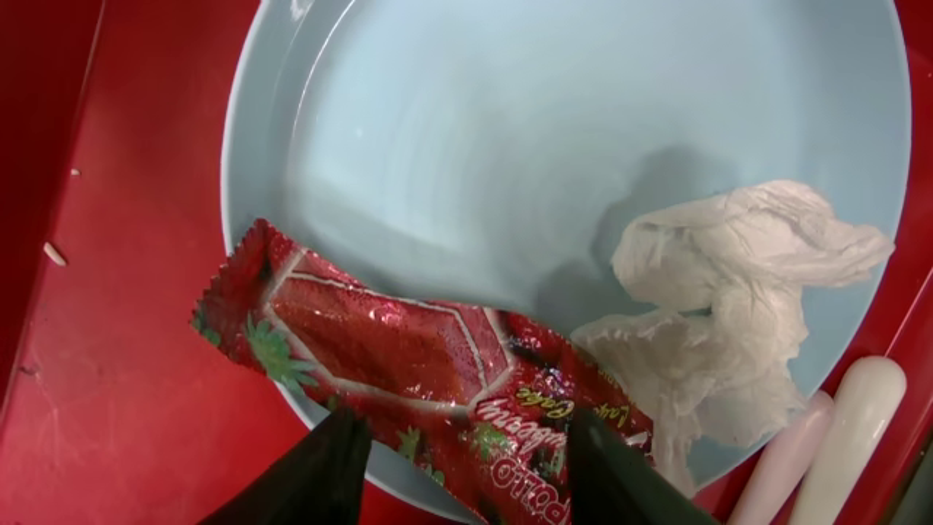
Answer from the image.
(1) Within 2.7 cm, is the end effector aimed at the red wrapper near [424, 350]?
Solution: yes
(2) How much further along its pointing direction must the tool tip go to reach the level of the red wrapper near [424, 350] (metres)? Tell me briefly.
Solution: To be level with the red wrapper near [424, 350], the gripper must still advance 0.018 m.
